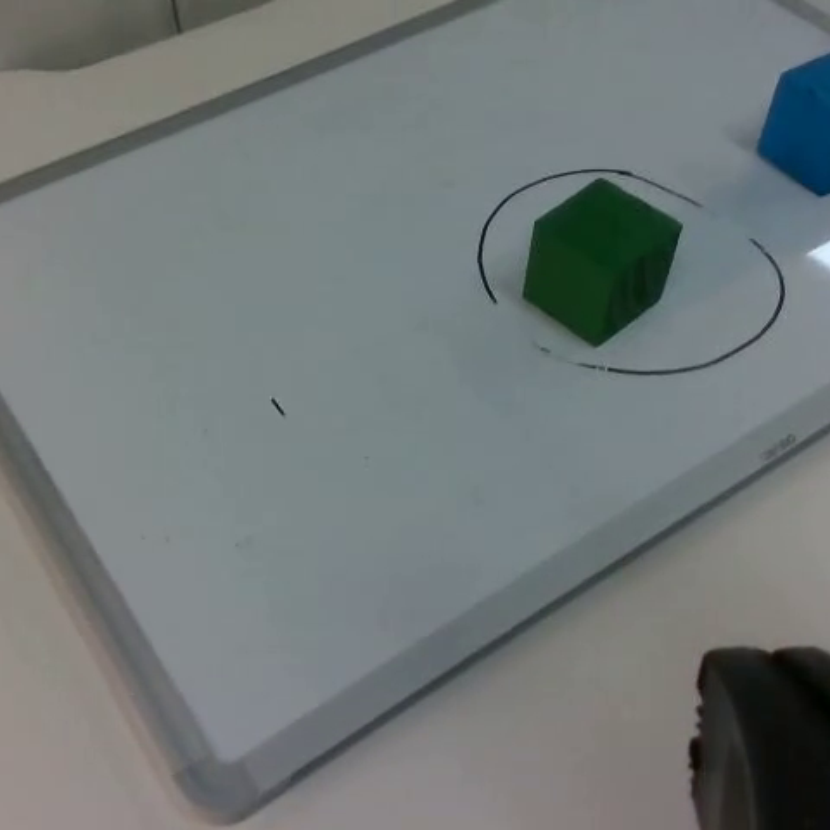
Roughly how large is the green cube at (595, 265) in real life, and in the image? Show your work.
Physical size ≈ 6.7 cm
Edges: (562, 323), (634, 197)
Size in pixels = sqrt((634 - 562)^2 + (323 - 197)^2) = 145 px
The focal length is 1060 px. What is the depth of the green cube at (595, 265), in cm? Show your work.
Distance from the camera = focal length * physical size / size in pixels = 1060 * 6.7 / 145 = 49.0 cm
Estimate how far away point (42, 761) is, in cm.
39.9
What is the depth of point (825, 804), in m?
0.08
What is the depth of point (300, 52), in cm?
70.3
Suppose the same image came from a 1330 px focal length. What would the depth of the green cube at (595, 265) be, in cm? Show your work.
Distance from the camera = focal length * physical size / size in pixels = 1330 * 6.7 / 145 = 61.5 cm
